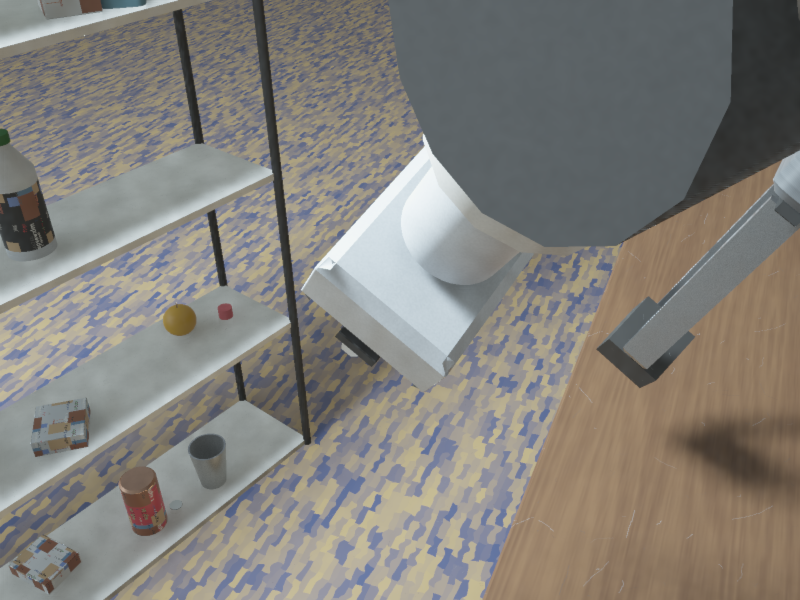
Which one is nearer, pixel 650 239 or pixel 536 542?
pixel 536 542

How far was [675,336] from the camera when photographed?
0.444 m

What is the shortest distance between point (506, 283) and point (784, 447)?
328mm

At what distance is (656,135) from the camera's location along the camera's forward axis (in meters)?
0.143

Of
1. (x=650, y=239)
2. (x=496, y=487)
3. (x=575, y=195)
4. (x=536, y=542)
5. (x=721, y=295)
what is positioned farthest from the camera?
(x=496, y=487)

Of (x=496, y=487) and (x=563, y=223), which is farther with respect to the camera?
(x=496, y=487)

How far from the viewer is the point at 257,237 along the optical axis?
95.34 inches

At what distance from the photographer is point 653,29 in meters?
0.136

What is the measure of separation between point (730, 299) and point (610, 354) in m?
0.229

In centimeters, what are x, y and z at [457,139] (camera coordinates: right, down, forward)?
(1.3, -3.7, 18.7)

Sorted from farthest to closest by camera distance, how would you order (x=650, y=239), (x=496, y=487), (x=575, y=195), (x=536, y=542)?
1. (x=496, y=487)
2. (x=650, y=239)
3. (x=536, y=542)
4. (x=575, y=195)

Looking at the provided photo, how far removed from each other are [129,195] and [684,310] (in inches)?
41.35

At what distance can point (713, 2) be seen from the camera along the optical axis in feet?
0.413

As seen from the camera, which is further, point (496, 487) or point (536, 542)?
point (496, 487)

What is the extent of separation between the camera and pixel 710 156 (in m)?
0.139

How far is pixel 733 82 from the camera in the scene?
0.129 m

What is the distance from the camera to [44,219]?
1.124m

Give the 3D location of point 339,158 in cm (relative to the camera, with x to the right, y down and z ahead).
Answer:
(-21.5, -50.2, 287.0)

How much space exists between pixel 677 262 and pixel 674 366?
149mm

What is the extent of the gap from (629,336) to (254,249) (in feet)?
6.505

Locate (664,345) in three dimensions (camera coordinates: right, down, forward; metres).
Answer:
(0.147, 0.025, 0.449)

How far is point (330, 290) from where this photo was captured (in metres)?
0.281

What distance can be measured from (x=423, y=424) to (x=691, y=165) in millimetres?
1636
